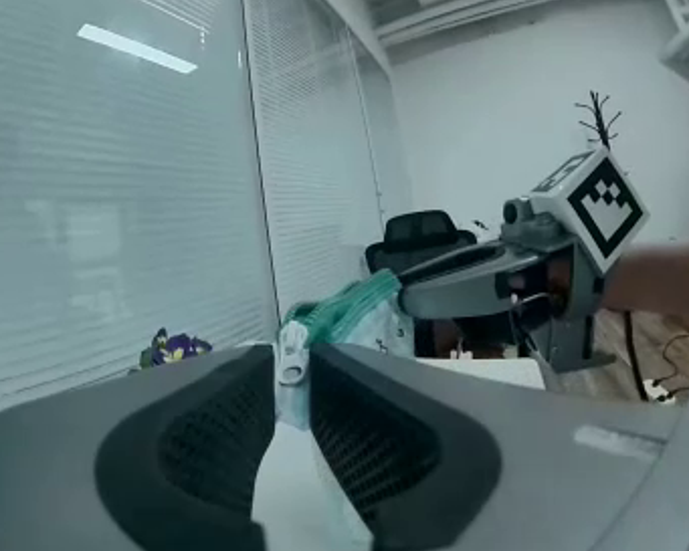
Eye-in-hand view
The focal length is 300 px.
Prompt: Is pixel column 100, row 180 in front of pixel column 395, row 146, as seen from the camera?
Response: yes

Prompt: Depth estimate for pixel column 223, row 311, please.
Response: Maybe 0.693 m.

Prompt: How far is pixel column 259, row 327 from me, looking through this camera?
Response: It's about 0.811 m away.

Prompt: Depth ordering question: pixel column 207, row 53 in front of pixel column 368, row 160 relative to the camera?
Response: yes

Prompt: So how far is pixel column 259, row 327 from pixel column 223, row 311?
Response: Around 0.141 m.

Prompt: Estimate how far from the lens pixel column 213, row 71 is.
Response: The depth is 0.615 m.

